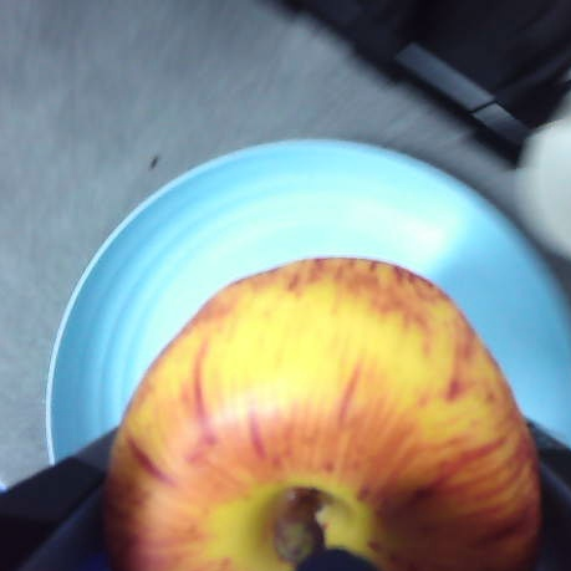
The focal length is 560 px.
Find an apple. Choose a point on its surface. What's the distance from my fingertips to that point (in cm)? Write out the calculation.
Where the fingertips would meet: at (326, 404), depth ≈ 13.4 cm
Apple: at (325, 437), depth ≈ 7.5 cm
Ahead = object depth − fingertip depth = 7.5 − 13.4 = -5.9 cm
Right of the fingertips ≈ 0.0 cm
Down from the fingertips ≈ -0.7 cm
Distance = √(ahead² + right² + down²) = √((-5.9)² + 0.0² + (-0.7)²) = 5.9 cm
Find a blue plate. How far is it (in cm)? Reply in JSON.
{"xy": [317, 225], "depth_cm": 23.4}
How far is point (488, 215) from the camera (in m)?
0.21
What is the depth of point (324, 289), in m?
0.08
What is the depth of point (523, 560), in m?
0.08
